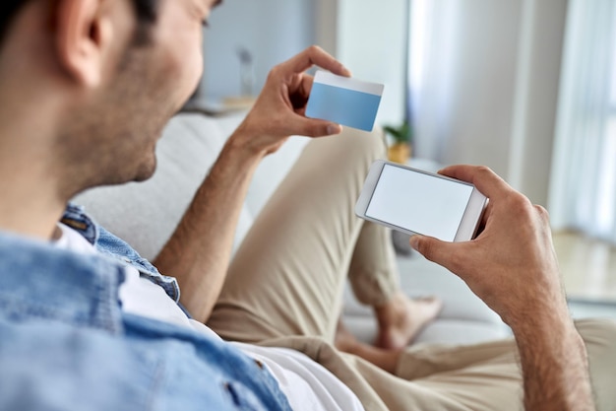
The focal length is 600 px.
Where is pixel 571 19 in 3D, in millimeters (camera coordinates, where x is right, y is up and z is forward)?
(1175, 830, 2666)

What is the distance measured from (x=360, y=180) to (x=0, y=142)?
0.67 meters

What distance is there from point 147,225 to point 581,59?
243 centimetres

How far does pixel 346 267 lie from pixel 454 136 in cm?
261

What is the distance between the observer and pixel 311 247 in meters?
0.96

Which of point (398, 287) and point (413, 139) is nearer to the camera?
point (398, 287)

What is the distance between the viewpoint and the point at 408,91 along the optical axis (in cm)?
365

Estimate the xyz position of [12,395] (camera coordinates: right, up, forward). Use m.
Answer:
(-0.17, -0.11, 0.34)

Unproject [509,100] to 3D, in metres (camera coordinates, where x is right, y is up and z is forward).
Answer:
(0.95, 0.50, 2.82)

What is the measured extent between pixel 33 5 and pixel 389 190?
0.51 meters

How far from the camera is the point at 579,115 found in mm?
2811

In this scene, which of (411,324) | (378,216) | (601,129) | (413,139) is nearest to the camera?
(378,216)

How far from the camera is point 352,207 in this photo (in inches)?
39.6

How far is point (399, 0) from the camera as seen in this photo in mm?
3426

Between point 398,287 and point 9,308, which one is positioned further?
point 398,287

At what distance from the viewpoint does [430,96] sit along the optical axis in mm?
3576

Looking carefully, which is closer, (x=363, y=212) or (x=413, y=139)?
(x=363, y=212)

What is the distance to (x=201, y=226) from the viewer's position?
880 millimetres

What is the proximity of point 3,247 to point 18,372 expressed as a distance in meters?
0.09

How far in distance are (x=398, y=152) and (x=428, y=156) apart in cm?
91

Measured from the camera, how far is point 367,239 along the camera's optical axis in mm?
1196

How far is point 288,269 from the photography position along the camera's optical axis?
936 millimetres

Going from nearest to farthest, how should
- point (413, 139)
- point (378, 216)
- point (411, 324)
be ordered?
1. point (378, 216)
2. point (411, 324)
3. point (413, 139)
